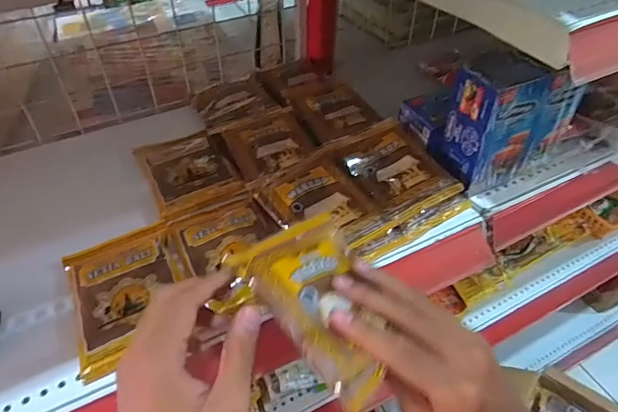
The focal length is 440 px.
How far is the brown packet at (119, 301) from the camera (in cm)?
38.4
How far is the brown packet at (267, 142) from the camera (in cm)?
50.1
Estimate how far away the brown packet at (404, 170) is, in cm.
46.6
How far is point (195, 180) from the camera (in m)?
0.50
